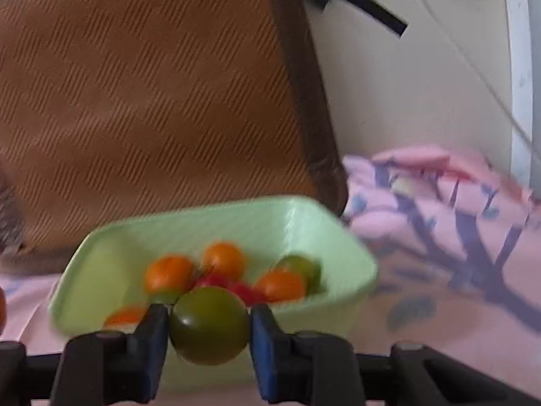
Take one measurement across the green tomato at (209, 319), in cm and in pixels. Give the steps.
Real size ≈ 2.4 cm
Edges: (209, 286), (209, 365)
Size in the image = 365 - 286 = 79 px
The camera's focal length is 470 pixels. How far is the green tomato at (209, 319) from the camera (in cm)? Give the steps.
Depth = focal length * real size / size in the image = 470 * 2.4 / 79 = 14.3 cm
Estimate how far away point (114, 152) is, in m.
0.478
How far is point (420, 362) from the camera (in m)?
0.079
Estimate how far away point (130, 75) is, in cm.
45.8
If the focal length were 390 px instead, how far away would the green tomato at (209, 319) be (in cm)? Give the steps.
Depth = focal length * real size / size in the image = 390 * 2.4 / 79 = 11.8 cm
